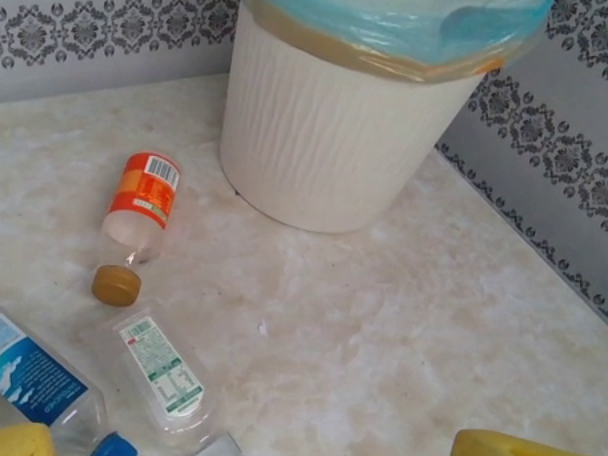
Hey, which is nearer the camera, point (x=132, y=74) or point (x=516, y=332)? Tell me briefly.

Should be point (x=516, y=332).

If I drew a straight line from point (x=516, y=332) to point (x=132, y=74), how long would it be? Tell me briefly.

Approximately 0.555 m.

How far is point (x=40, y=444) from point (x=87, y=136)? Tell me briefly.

They're about 0.559 m apart.

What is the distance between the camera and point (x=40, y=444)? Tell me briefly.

It's about 0.082 m away.

